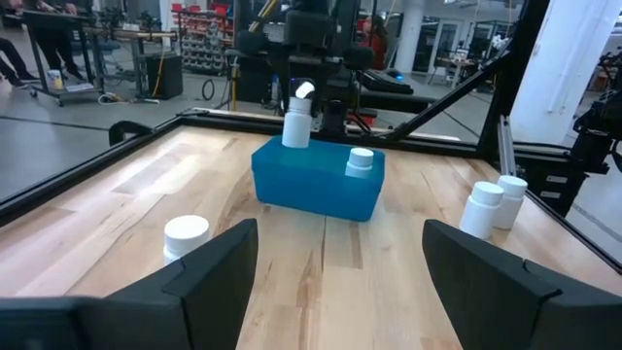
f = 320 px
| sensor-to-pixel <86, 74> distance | 348.3 centimetres. |
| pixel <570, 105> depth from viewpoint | 291.3 centimetres. |
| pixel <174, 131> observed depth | 71.7 centimetres. |
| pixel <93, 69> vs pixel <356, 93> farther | Pixel <93, 69>. |
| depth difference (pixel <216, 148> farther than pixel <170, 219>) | 22.9 centimetres. |
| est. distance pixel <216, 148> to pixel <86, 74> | 383.6 centimetres. |
